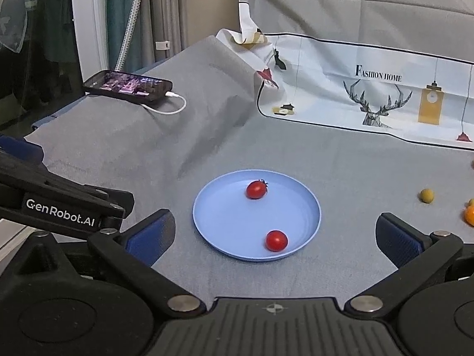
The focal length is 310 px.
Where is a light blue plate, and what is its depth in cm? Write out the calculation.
Location: (233, 222)
Edges: (193, 215), (320, 215)
Size in pixels = 320 - 193 = 127 px
Physical size ≈ 19.9 cm
Depth = focal length * physical size / size in pixels = 310 * 19.9 / 127 = 48.6 cm
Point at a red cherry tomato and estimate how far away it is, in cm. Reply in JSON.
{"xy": [275, 241], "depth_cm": 42.7}
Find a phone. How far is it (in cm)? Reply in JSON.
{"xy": [137, 89], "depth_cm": 49.3}
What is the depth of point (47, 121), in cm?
39.7
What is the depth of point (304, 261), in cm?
42.4
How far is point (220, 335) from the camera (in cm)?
4.8
